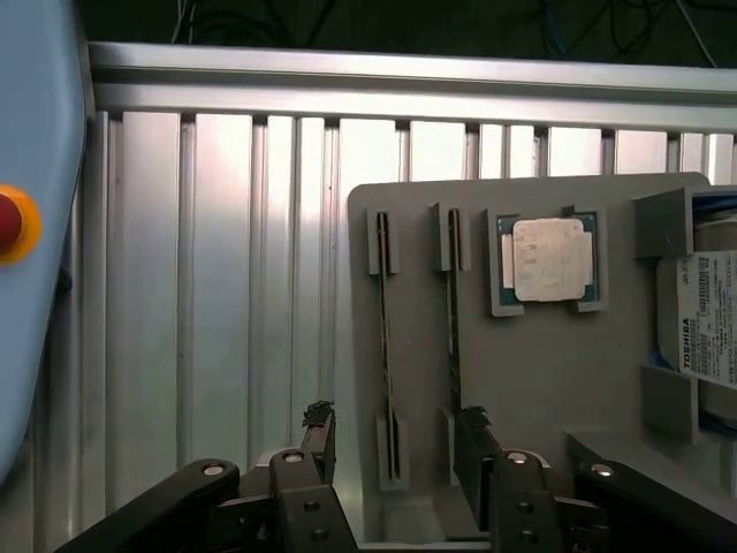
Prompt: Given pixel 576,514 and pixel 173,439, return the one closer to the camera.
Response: pixel 576,514

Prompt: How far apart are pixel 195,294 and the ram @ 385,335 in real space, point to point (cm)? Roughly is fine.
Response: 11 centimetres

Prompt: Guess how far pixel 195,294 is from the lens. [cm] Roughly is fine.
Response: 25 centimetres

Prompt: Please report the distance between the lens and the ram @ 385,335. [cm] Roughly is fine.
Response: 24 centimetres

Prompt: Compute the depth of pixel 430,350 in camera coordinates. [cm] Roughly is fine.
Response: 25 centimetres

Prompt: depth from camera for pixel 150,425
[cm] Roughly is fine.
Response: 25 centimetres

